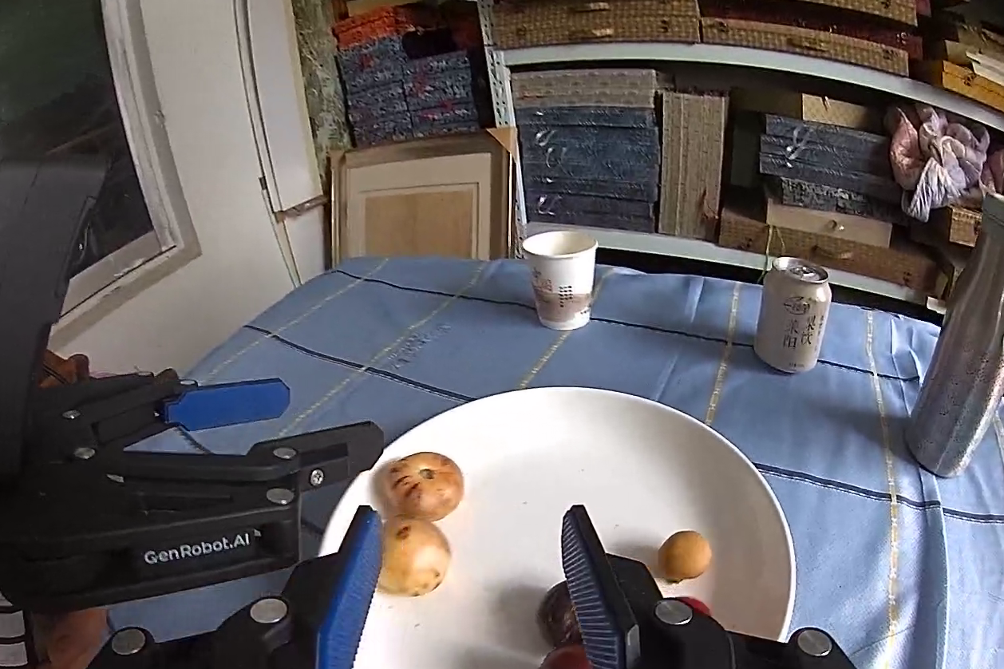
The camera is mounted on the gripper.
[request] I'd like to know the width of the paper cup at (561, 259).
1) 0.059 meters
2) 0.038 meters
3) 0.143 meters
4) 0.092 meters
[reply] 1)
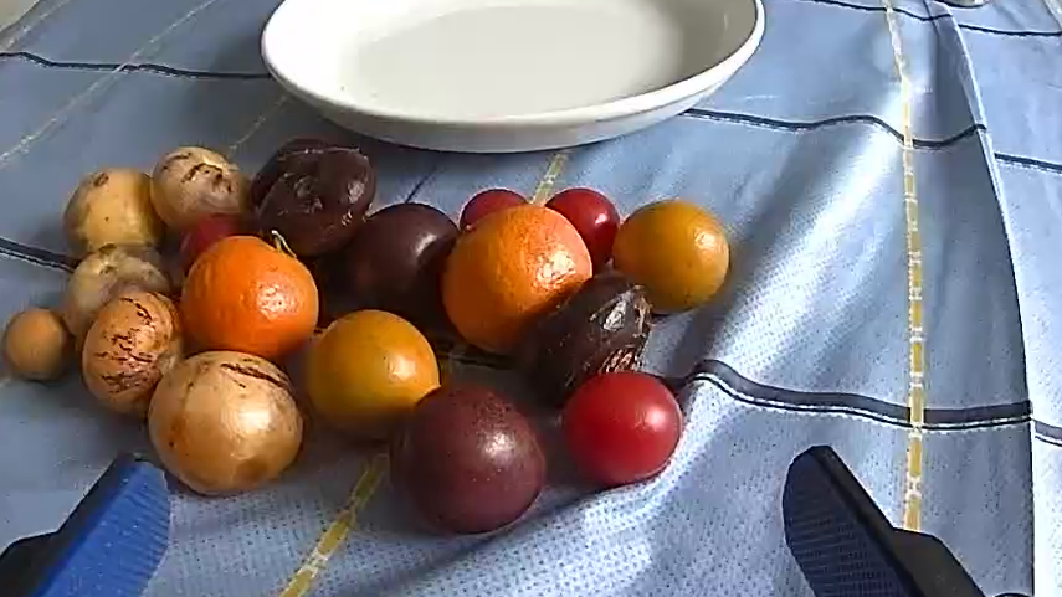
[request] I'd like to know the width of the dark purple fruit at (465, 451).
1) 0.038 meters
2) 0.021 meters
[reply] 1)
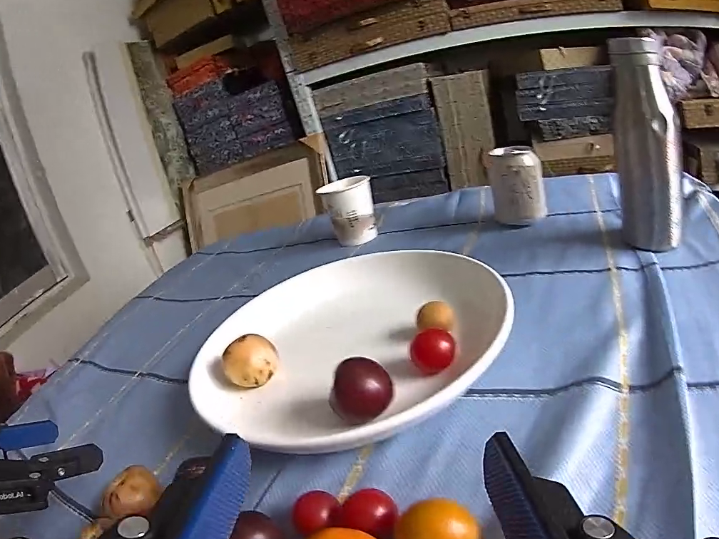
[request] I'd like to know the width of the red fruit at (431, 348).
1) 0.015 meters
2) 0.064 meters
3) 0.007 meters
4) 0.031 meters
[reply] 4)
